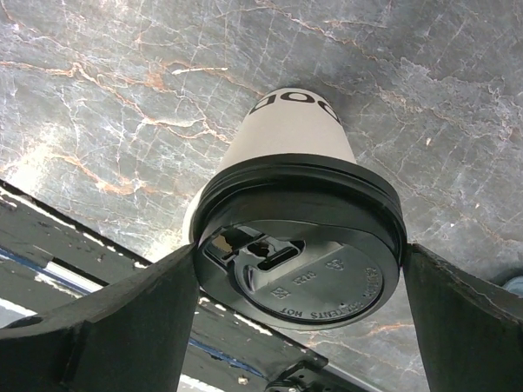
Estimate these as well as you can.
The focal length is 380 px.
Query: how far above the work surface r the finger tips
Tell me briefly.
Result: The tips are 4.9 in up.
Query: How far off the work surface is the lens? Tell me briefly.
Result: It's 9.3 in up.
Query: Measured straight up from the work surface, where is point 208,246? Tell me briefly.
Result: It's 5.1 in up.
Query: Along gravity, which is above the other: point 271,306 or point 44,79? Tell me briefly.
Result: Point 271,306 is higher.
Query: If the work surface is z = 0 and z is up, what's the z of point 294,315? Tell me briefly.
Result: Its height is 5.1 in.
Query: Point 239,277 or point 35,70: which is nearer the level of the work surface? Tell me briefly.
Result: It's point 35,70.
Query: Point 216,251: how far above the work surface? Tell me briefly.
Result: It's 5.1 in up.
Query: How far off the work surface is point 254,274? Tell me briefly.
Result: Its height is 5.1 in.
